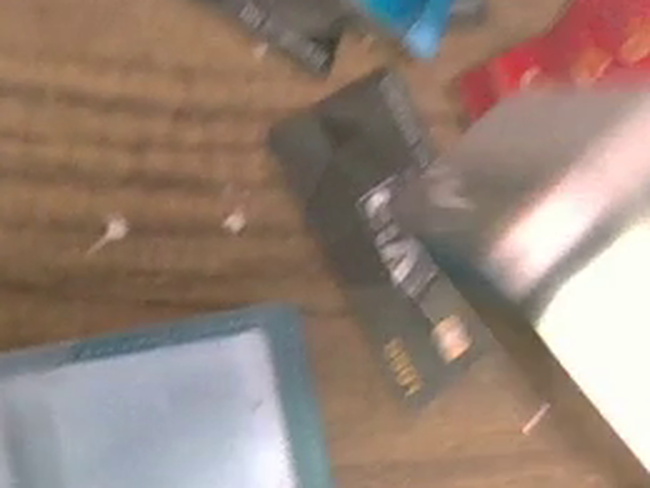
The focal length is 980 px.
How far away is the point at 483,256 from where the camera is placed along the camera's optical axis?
0.100m

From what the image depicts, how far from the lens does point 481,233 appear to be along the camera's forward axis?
0.099 meters

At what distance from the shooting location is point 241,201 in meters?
0.244

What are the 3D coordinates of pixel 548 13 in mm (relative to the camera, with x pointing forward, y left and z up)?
(333, -72, 75)

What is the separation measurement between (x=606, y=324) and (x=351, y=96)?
18.5 centimetres

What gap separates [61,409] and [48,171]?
2.13 inches

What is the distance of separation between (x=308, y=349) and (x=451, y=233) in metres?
0.147

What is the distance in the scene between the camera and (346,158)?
0.267 m

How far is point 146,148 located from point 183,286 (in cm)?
3.4

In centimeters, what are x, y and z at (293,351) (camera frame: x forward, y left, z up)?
(24.1, 0.8, -2.7)

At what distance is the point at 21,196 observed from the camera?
0.208 metres

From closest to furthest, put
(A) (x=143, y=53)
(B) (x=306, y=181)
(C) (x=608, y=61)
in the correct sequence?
(A) (x=143, y=53)
(B) (x=306, y=181)
(C) (x=608, y=61)

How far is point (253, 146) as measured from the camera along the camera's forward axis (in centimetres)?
24.9

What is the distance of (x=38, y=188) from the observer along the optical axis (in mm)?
211

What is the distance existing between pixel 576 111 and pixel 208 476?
0.141 m

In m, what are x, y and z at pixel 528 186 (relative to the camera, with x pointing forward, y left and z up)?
(0.091, -0.018, 0.005)

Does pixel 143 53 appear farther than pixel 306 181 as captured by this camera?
No

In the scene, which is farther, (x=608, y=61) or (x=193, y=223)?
(x=608, y=61)

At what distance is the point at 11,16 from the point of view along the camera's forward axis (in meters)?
0.214

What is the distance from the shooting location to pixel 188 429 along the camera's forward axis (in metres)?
0.212

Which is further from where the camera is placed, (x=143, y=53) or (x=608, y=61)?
(x=608, y=61)

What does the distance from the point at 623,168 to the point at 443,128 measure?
0.209m

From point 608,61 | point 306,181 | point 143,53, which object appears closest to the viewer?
point 143,53
